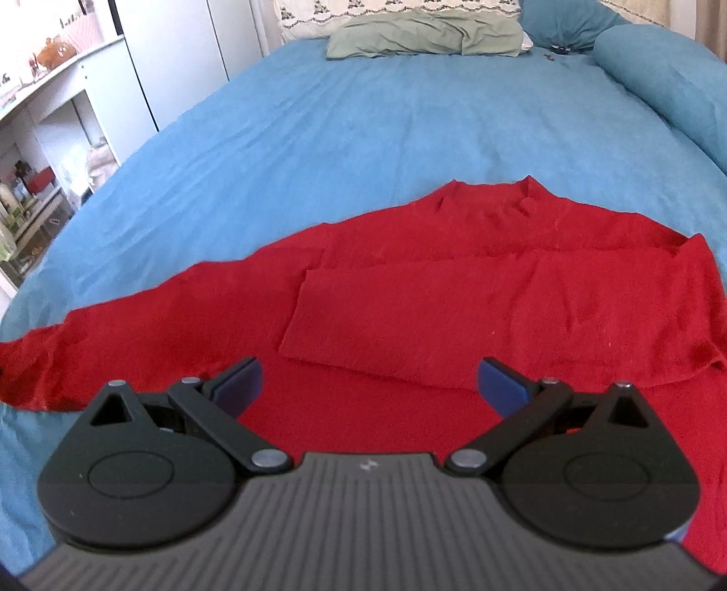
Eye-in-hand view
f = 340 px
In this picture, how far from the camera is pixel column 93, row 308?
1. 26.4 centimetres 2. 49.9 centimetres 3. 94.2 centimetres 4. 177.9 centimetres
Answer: 1
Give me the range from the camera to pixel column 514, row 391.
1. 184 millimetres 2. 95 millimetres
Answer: 2
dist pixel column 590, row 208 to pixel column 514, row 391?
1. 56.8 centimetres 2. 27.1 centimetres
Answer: 2
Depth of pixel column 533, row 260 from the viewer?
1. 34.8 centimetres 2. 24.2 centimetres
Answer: 2
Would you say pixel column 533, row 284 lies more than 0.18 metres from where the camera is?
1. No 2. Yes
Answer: 2
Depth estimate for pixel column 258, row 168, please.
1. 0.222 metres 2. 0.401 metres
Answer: 2
